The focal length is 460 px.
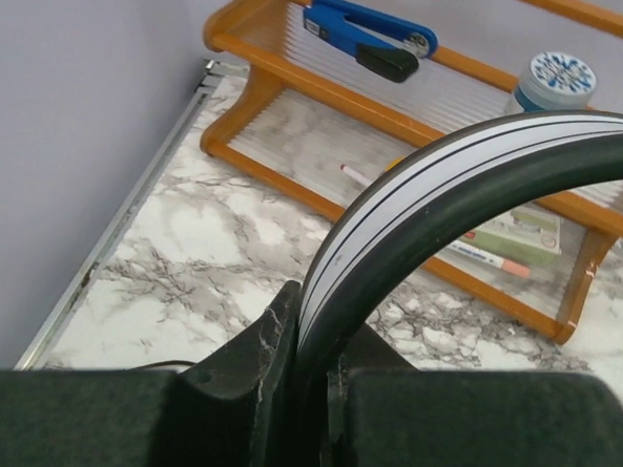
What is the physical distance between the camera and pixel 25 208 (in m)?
0.468

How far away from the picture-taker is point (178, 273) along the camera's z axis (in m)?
0.524

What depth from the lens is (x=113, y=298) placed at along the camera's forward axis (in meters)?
0.507

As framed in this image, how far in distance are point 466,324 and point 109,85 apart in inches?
19.42

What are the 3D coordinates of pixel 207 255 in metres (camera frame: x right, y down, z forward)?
(-0.120, 0.026, 0.537)

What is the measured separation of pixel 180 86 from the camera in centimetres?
69.5

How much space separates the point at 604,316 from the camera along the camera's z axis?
0.499m

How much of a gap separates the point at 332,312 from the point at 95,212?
558mm

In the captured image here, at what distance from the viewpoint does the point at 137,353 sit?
0.473 metres

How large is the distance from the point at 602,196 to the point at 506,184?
411 mm

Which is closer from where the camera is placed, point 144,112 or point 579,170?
point 579,170

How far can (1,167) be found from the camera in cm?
42.8

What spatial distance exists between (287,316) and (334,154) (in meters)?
0.535

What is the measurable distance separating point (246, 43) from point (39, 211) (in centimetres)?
28.1

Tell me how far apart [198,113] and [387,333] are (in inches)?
16.98

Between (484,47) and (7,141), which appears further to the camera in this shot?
(484,47)

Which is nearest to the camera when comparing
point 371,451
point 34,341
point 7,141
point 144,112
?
point 371,451

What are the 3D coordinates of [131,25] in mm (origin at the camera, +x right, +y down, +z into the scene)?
(-214, -249, 555)

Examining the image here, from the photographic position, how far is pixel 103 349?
47.5 cm

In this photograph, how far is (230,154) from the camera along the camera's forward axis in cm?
59.3

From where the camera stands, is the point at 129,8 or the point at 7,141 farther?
the point at 129,8

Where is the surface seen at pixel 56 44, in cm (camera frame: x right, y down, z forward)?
(-24.6, -18.3, 45.1)

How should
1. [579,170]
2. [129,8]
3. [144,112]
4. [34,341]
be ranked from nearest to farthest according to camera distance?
1. [579,170]
2. [34,341]
3. [129,8]
4. [144,112]
